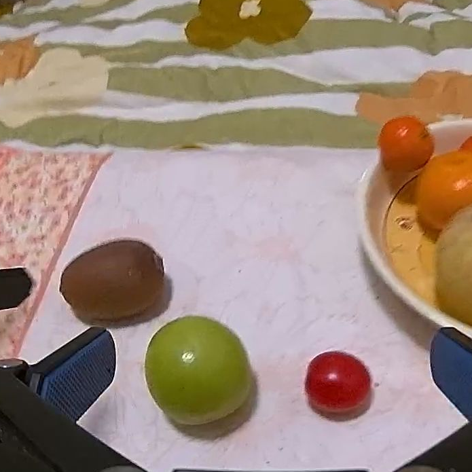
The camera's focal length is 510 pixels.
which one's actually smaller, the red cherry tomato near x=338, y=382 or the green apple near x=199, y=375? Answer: The red cherry tomato
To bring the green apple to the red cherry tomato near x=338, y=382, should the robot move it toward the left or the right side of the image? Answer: Right
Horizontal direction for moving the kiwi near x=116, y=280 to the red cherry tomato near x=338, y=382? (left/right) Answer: Right
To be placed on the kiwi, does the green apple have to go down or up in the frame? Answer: Up
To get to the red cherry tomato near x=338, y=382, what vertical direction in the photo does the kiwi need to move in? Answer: Down
